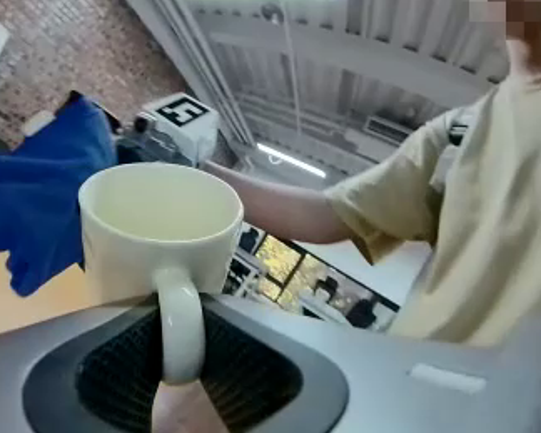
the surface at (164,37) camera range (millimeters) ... 2218
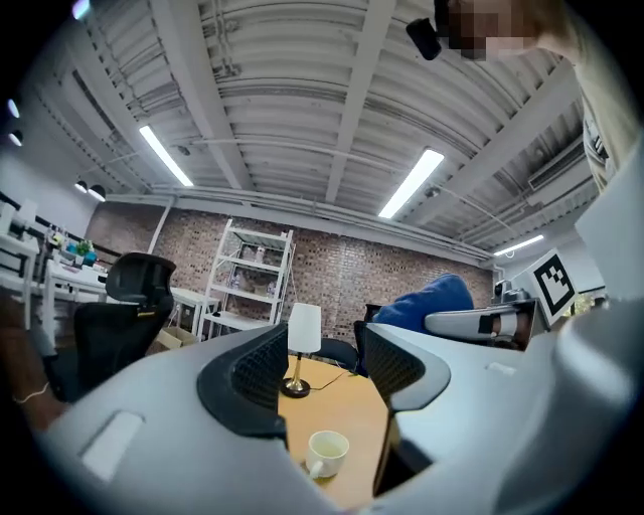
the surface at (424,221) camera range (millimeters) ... 2455
